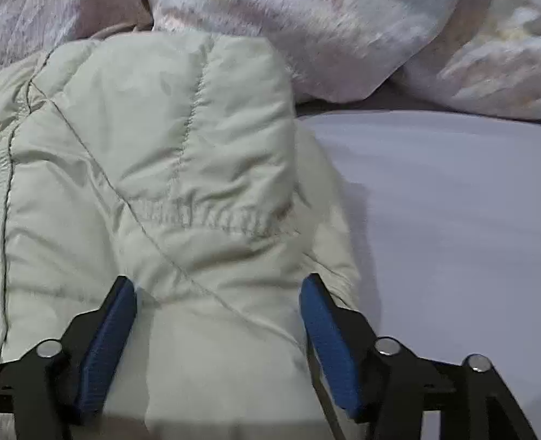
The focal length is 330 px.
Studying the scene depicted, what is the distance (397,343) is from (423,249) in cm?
12.0

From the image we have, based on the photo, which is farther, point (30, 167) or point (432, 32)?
point (432, 32)

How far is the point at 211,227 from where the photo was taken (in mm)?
112

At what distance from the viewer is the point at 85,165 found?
124 millimetres

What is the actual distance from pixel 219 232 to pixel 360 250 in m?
0.11

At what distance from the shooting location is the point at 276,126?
12.5cm

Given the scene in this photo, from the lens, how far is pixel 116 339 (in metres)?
0.09

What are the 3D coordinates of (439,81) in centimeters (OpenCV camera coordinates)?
(14.8, -11.2, 24.0)

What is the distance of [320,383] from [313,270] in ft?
0.14

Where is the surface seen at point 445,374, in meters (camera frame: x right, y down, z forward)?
(0.048, 0.041, 0.074)

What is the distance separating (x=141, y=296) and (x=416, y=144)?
0.22m

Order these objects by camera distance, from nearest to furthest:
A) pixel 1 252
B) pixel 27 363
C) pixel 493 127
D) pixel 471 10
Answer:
1. pixel 27 363
2. pixel 1 252
3. pixel 471 10
4. pixel 493 127

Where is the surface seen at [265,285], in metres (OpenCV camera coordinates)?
(-0.001, 0.022, 0.111)

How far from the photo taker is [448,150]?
23.0 cm

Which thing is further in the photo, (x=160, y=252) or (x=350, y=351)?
(x=160, y=252)

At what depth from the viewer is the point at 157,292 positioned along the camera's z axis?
107mm

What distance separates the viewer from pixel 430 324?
0.511 feet

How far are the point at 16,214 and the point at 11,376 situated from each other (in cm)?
8.4

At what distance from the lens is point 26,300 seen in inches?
3.93

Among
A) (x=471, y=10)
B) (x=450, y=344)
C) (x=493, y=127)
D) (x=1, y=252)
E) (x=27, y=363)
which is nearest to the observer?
(x=27, y=363)

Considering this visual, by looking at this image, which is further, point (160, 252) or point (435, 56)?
point (435, 56)

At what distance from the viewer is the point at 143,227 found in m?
0.11

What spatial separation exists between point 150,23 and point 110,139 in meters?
0.23
